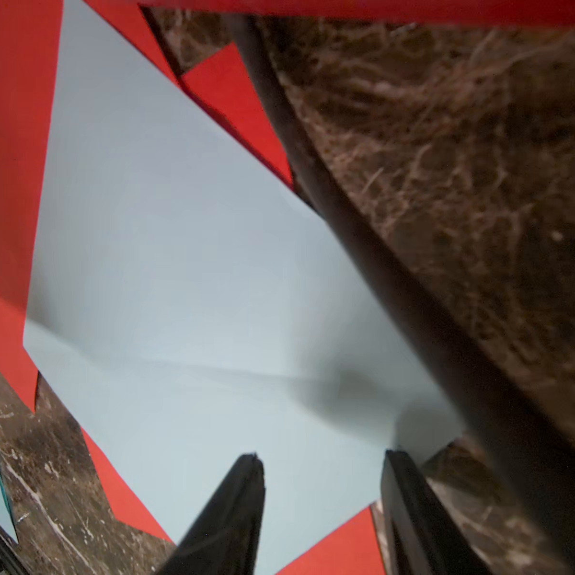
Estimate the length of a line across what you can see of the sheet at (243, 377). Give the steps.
Real size ≈ 19.2 cm
Opposite edges: (50, 128), (351, 517)
Size in the image = √((351 - 50)² + (517 - 128)²) = 492 px
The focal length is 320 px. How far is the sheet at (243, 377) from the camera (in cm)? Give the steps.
Depth = focal length · real size / size in the image = 320 · 19.2 / 492 = 12.5 cm
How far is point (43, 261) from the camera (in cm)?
17.0
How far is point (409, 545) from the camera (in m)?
0.071
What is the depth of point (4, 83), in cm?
14.8
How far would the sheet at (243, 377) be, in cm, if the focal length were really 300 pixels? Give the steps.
Depth = focal length · real size / size in the image = 300 · 19.2 / 492 = 11.7 cm
